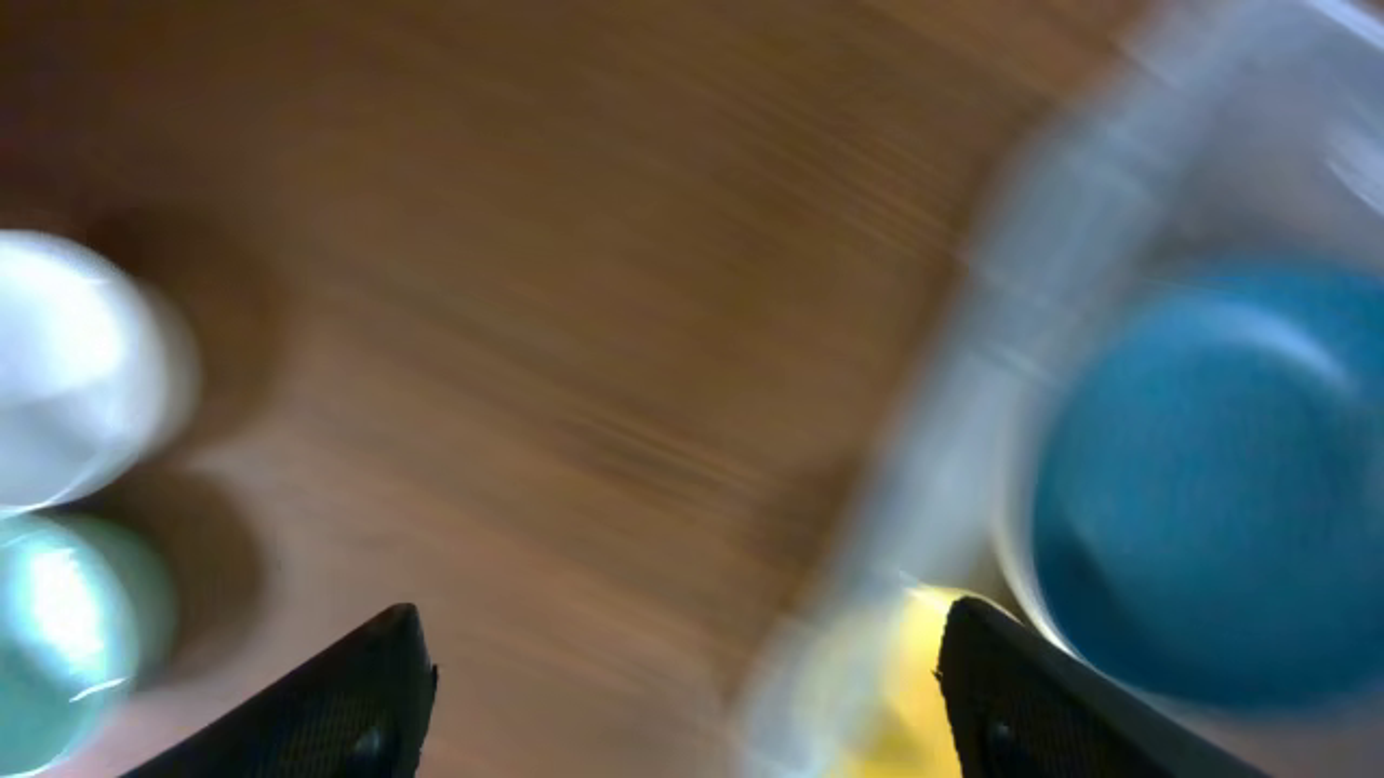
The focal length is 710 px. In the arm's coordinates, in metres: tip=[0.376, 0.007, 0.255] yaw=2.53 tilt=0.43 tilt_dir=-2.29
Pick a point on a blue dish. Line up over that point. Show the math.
Blue dish: pixel (1207, 489)
Going straight down, the gripper lands at: (666, 443)
Error right in the picture ≈ 0.272 m
Error up in the picture ≈ -0.020 m
Picture right, in the arm's axes = (cos(yaw), sin(yaw)) = (cos(2.53), sin(2.53)) = (-0.819, 0.574)
Picture up, in the arm's axes = (-sin(yaw), cos(yaw)) = (-0.574, -0.819)
Move = error right × picture right + error up × picture up = 0.272 × (-0.819, 0.574) + (-0.020) × (-0.574, -0.819) = (-0.211, 0.173) m
Target = tip + move = (0.376, 0.007) + (-0.211, 0.173) = (0.165, 0.180) m
Length of the move = √((-0.211)² + 0.173²) = 0.273 m
Lined up already (within 0.02 m)? 0.273 ≥ 0.02, so no
